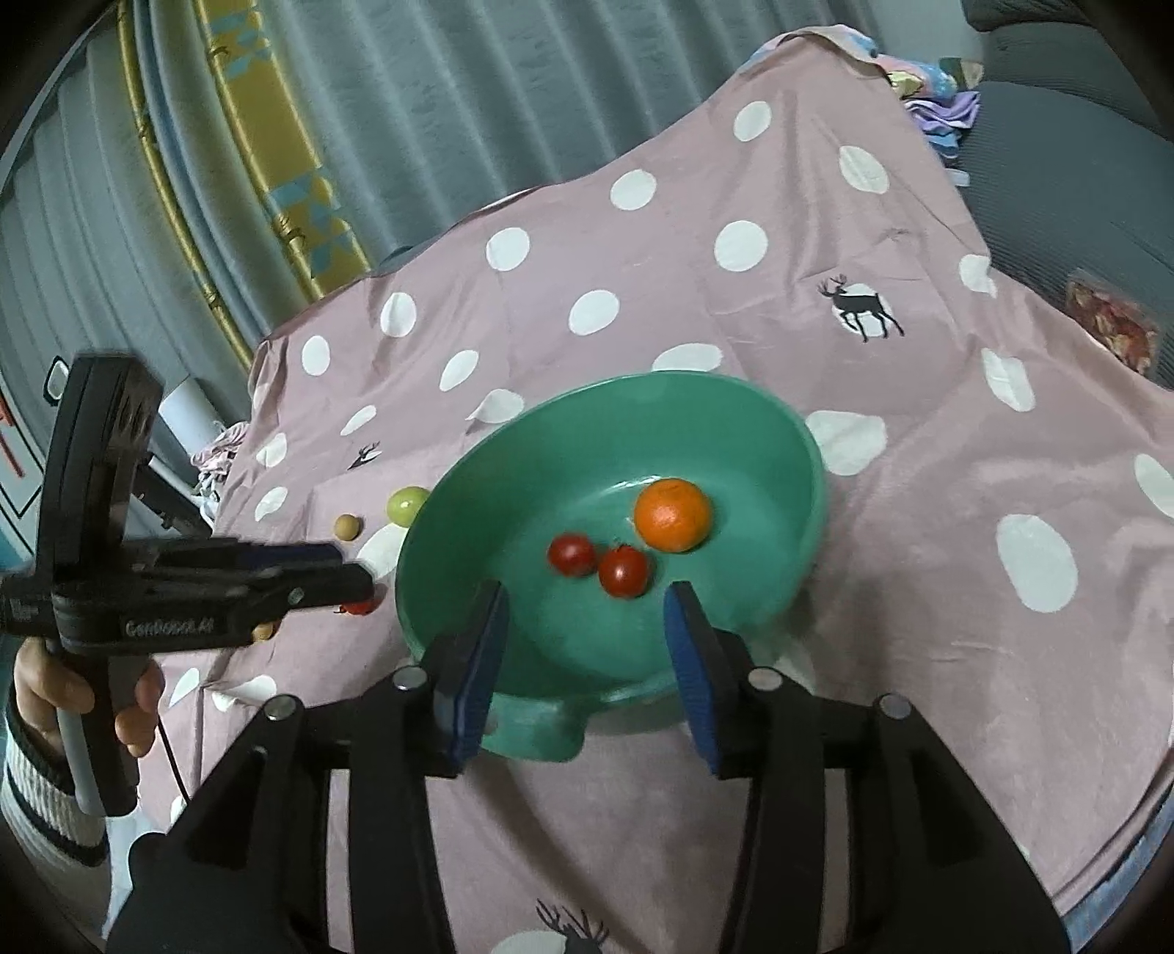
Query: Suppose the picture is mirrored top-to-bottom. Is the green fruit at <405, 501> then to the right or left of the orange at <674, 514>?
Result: Left.
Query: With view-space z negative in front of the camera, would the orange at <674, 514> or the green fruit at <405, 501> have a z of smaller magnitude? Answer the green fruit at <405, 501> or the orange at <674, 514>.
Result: The orange.
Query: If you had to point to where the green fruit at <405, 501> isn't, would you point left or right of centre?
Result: Right.
